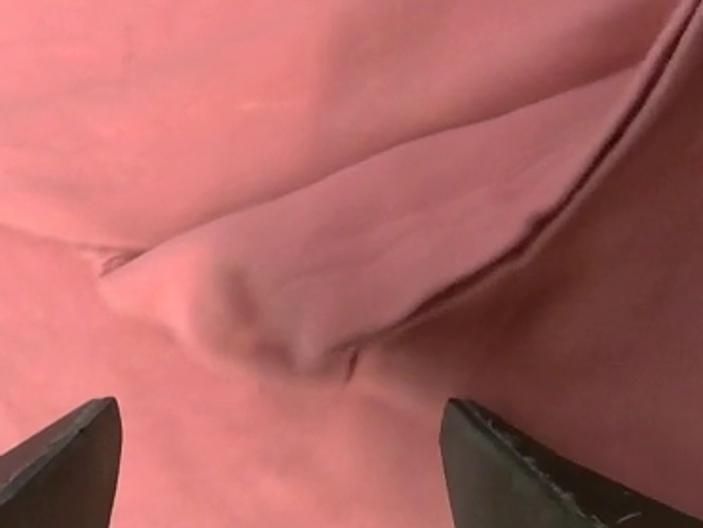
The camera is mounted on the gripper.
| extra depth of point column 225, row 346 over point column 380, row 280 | 3 centimetres |
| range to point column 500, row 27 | 16 centimetres |
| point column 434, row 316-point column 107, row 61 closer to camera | point column 434, row 316 |
